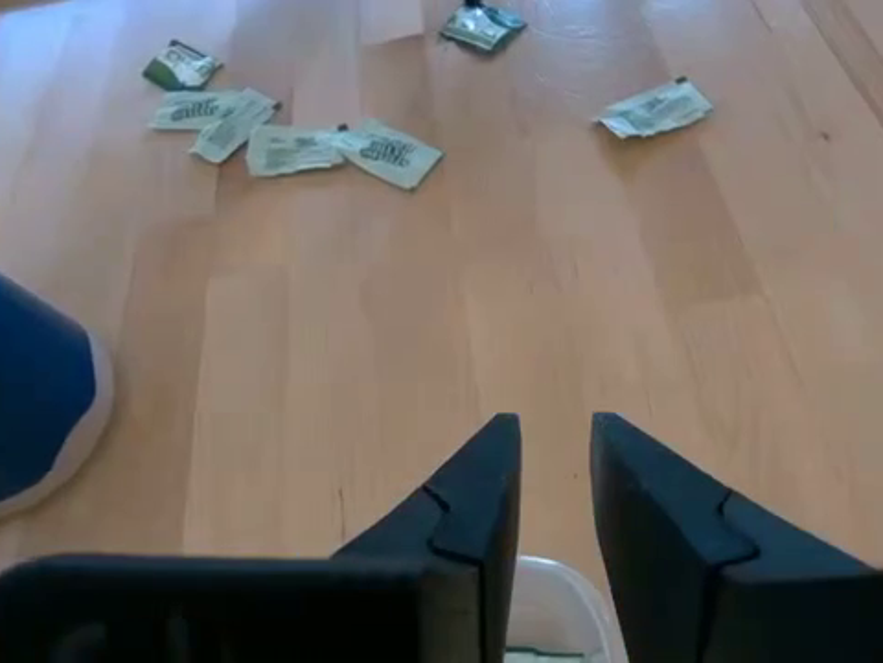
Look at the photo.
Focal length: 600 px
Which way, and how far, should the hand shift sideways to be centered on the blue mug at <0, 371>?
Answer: left by 21 centimeters
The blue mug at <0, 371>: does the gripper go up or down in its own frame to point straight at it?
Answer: down
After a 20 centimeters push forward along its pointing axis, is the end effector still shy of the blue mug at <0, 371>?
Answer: no
